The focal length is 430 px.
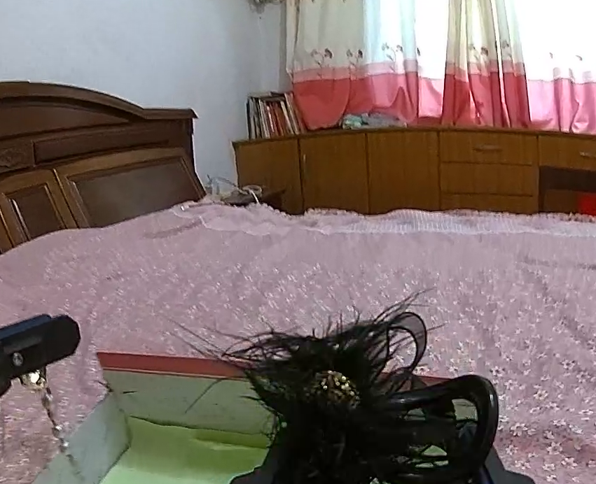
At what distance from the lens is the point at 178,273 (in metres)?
0.713

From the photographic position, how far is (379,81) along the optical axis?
2.387 metres

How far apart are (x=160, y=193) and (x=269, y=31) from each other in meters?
1.544

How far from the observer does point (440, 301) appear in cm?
48.0

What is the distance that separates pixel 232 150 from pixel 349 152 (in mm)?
697

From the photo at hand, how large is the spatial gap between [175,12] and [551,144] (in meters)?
1.986

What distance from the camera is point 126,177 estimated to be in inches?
59.82

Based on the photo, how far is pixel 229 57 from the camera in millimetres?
2369

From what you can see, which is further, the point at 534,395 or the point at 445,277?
the point at 445,277

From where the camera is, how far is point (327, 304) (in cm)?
51.8

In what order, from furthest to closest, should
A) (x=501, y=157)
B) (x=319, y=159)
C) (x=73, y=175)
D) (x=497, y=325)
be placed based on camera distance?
(x=319, y=159) > (x=501, y=157) > (x=73, y=175) > (x=497, y=325)

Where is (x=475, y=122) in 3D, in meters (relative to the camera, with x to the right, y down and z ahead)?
(0.984, -0.730, 2.283)

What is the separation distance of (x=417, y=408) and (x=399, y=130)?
2216 millimetres

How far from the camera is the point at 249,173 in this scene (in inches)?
98.18

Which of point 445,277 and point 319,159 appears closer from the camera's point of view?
point 445,277

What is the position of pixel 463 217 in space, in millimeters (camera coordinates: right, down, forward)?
(467, -82, 1167)

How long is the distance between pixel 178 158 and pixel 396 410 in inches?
74.31

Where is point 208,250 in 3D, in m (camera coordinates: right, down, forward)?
(-0.186, 0.012, 0.881)

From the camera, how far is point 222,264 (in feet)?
2.382

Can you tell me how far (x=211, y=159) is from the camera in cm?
228.4

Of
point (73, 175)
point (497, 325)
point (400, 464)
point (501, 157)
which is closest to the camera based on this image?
point (400, 464)

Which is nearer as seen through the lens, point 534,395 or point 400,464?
point 400,464

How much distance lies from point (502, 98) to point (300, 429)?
252.4cm
